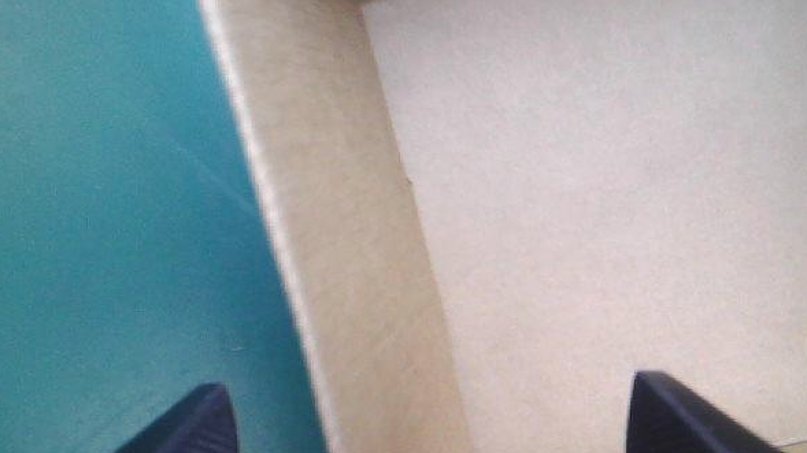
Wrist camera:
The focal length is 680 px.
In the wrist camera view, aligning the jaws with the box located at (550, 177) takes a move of 46 millimeters right and 9 millimeters up.
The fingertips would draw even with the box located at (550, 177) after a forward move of 140 millimeters.
